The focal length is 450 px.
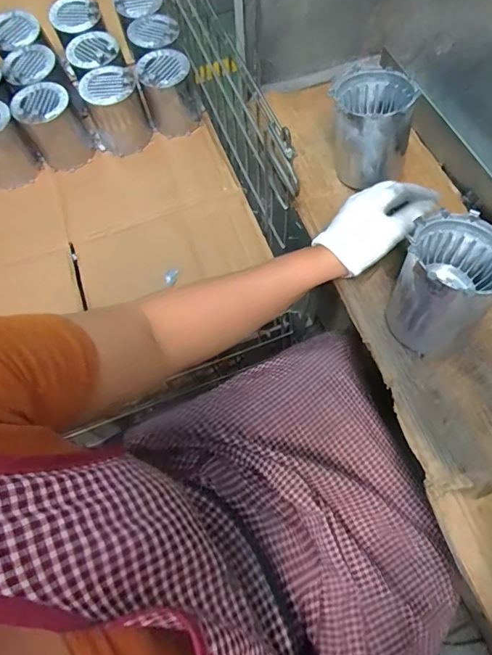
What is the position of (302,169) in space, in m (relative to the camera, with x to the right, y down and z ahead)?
(0.074, -0.207, 0.552)

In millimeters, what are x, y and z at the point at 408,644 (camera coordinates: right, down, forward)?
(177, 336, 514)

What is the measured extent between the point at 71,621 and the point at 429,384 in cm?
35.7

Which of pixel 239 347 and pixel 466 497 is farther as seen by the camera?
pixel 239 347

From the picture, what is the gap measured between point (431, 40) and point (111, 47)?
50.6 cm

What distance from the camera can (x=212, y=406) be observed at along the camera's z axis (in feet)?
1.965

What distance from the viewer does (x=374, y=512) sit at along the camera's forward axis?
58.2cm

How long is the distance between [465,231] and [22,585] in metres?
0.422

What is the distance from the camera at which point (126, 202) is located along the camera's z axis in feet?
2.385

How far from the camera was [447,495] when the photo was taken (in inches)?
16.61

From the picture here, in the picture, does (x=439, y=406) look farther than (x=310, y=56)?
No

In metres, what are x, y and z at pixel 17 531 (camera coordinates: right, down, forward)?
(-0.108, 0.095, 0.238)

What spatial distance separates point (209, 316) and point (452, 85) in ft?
1.437

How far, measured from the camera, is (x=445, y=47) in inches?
21.77

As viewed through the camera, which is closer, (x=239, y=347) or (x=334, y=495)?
(x=334, y=495)

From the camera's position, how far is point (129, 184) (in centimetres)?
74.0

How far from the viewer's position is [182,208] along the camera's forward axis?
2.377 feet

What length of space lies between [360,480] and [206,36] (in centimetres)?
66.0

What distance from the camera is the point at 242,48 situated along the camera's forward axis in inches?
21.35

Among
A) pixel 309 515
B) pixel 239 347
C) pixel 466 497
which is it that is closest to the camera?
pixel 466 497

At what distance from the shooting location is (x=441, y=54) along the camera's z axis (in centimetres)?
54.9

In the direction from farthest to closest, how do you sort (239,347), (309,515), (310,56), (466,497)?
(239,347)
(310,56)
(309,515)
(466,497)

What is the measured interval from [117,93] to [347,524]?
0.698m
